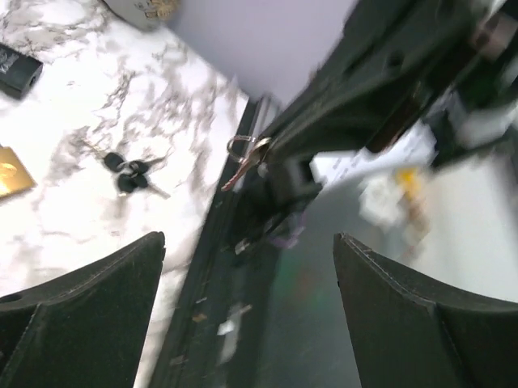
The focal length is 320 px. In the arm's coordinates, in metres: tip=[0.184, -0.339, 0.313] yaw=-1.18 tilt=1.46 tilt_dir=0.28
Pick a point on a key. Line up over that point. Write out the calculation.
Key: at (114, 162)
Where the gripper would land: (62, 319)
Offset right in the picture ≈ 0.004 m
Offset up in the picture ≈ 0.203 m
Picture right, in the arm's axes = (cos(yaw), sin(yaw)) = (cos(-1.18), sin(-1.18)) = (0.381, -0.925)
Picture up, in the arm's axes = (-sin(yaw), cos(yaw)) = (0.925, 0.381)
Move = offset right × picture right + offset up × picture up = 0.004 × (0.381, -0.925) + 0.203 × (0.925, 0.381) = (0.189, 0.074) m
Target = tip + move = (0.184, -0.339) + (0.189, 0.074) = (0.373, -0.265) m
Distance to move = √(0.189² + 0.074²) = 0.203 m
Lined up already (within 0.02 m)? 0.203 ≥ 0.02, so no
